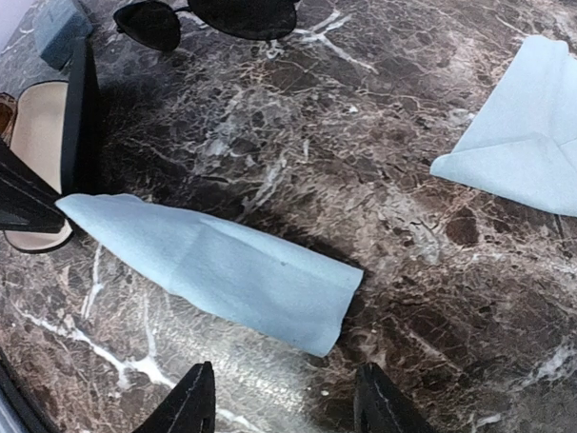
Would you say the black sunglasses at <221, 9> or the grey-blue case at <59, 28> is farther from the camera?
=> the grey-blue case
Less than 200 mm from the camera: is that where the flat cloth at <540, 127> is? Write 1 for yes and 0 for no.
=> 1
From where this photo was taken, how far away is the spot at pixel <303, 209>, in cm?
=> 15.4 cm
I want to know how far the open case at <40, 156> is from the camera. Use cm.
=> 19.8 cm
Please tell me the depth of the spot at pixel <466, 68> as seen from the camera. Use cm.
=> 14.3 cm
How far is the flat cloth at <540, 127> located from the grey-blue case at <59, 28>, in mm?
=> 416 mm
